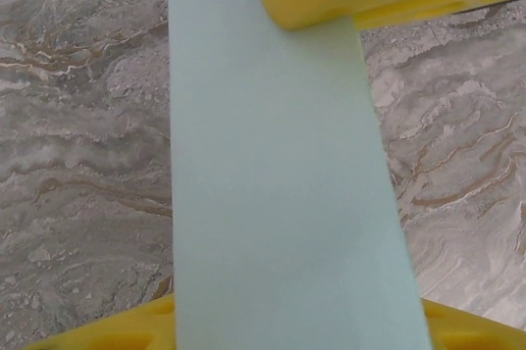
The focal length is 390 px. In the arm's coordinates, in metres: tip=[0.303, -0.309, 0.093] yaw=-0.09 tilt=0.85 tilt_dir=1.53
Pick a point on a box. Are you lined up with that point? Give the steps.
Box: at (287, 209)
Going straight down, the gripper lands at: (296, 314)
Offset right in the image ~ 0.001 m
Offset up in the image ~ 0.015 m
Image right, in the arm's axes = (cos(yaw), sin(yaw)) = (cos(-0.09), sin(-0.09)) = (0.996, -0.090)
Image up, in the arm's axes = (-sin(yaw), cos(yaw)) = (0.090, 0.996)
Move = offset right * image right + offset up * image up = 0.001 * (0.996, -0.090) + 0.015 * (0.090, 0.996) = (0.002, 0.015) m
Goal = tip + move = (0.303, -0.309) + (0.002, 0.015) = (0.305, -0.294) m
Distance to move = sqrt(0.002**2 + 0.015**2) = 0.015 m
Lined up (within 0.02 m)? 0.015 < 0.02, so yes
